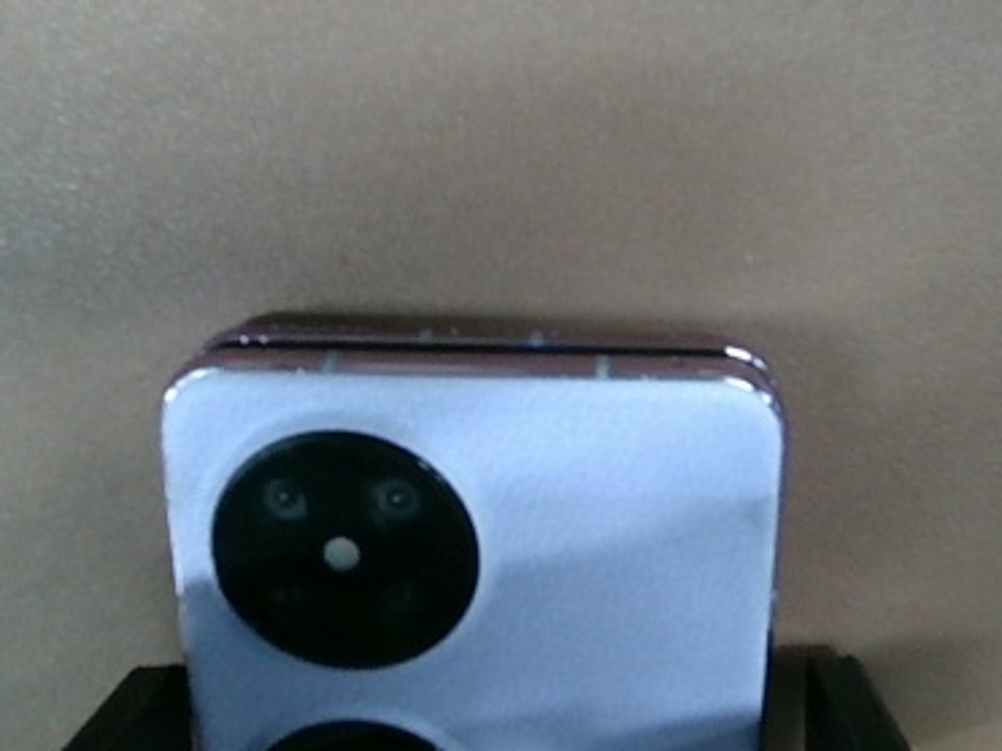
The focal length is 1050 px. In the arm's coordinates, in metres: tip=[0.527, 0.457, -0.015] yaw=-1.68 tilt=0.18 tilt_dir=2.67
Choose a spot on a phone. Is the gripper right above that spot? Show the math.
Phone: at (473, 549)
Spot straight below the gripper: (499, 679)
Offset right in the picture ~ 0.001 m
Offset up in the picture ~ 0.041 m
Picture right, in the arm's axes = (cos(yaw), sin(yaw)) = (cos(-1.68), sin(-1.68)) = (-0.109, -0.994)
Picture up, in the arm's axes = (-sin(yaw), cos(yaw)) = (0.994, -0.109)
Move = offset right * picture right + offset up * picture up = 0.001 * (-0.109, -0.994) + 0.041 * (0.994, -0.109) = (0.041, -0.005) m
Goal = tip + move = (0.527, 0.457) + (0.041, -0.005) = (0.568, 0.452) m
Distance to move = sqrt(0.041**2 + (-0.005)**2) = 0.041 m
Lined up (within 0.02 m)? 0.041 >= 0.02, so no
